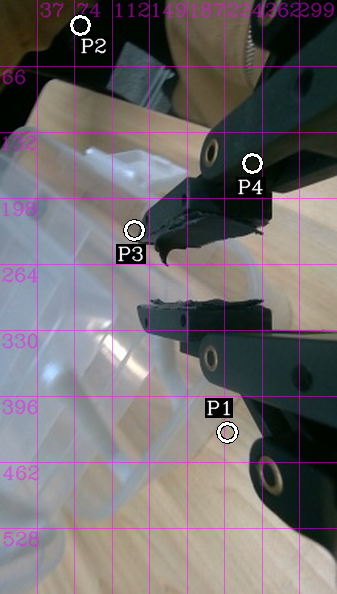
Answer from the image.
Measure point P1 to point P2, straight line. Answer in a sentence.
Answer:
It's about 0.546 meters.
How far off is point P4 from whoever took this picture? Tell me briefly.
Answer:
Estimated at 0.066 meters.
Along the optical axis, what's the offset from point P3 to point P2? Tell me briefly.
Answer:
Something like 0.086 meters.
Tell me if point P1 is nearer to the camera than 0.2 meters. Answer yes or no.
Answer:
No.
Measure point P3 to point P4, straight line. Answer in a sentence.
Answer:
The distance is about 0.280 meters.
